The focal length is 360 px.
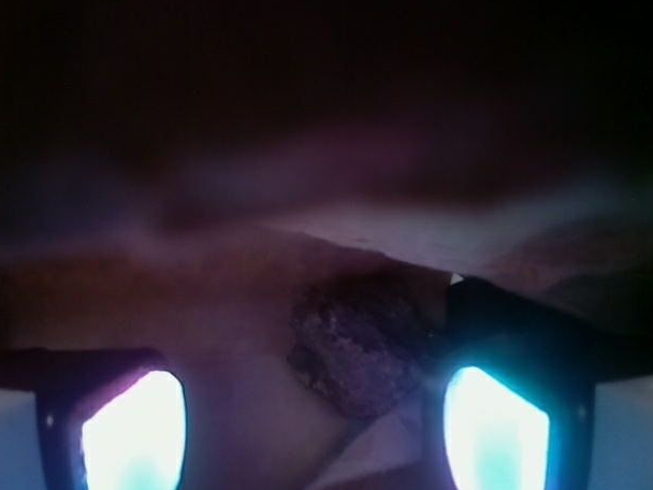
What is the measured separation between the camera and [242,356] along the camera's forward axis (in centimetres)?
9.1

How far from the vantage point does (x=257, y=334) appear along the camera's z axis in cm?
9.3

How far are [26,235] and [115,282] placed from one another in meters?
0.023

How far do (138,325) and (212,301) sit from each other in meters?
0.019

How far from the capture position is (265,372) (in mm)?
91

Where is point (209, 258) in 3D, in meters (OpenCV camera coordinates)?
(-0.030, 0.003, 0.090)

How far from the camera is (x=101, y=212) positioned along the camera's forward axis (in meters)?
0.081

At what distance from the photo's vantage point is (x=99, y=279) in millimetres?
82

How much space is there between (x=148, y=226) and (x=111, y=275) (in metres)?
0.015

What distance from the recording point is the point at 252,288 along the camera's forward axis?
0.305 ft

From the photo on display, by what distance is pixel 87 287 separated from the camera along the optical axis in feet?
0.265

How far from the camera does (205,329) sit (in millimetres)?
89

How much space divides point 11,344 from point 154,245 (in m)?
0.042

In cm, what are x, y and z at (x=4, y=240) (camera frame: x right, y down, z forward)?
(-7.4, -0.1, 7.3)

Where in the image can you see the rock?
(357, 344)
